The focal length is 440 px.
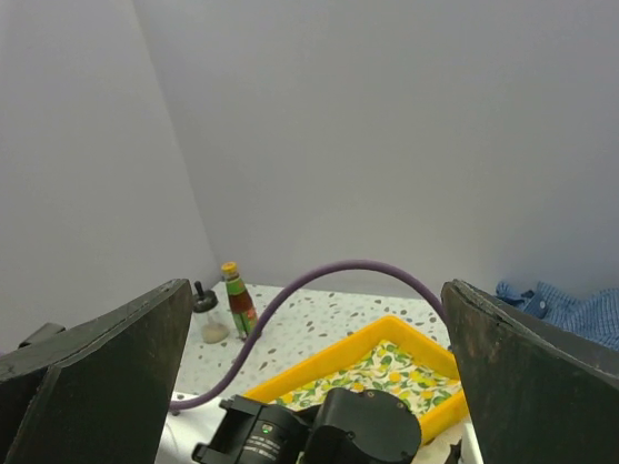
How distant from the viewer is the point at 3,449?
63 millimetres

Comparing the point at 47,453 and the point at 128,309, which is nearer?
the point at 47,453

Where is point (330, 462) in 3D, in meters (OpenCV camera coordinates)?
(0.014, 0.157, 0.296)

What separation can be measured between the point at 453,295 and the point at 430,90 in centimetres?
76.8

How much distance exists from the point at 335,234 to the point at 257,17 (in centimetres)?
51.7

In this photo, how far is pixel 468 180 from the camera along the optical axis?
864 millimetres

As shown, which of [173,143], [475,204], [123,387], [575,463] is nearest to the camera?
[575,463]

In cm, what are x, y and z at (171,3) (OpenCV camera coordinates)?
(-31.9, -52.9, 101.0)

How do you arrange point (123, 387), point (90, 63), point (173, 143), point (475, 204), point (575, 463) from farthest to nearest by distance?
point (173, 143)
point (90, 63)
point (475, 204)
point (123, 387)
point (575, 463)

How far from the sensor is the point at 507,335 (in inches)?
3.81

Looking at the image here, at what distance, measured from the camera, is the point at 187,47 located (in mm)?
1043

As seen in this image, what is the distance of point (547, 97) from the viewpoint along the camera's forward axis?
73.7 centimetres

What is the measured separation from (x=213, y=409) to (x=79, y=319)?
2.437ft

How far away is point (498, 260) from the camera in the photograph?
907 mm

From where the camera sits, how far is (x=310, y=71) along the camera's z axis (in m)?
0.923

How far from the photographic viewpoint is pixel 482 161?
0.836 metres

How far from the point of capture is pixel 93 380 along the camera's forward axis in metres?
0.086

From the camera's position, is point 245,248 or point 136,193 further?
point 245,248

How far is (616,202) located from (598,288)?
7.15 inches

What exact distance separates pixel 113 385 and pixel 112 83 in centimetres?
108.7

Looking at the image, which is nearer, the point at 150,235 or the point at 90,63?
the point at 90,63

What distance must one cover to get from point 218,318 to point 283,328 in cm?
15.3

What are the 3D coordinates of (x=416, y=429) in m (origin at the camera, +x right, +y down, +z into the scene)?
(0.072, 0.134, 0.293)
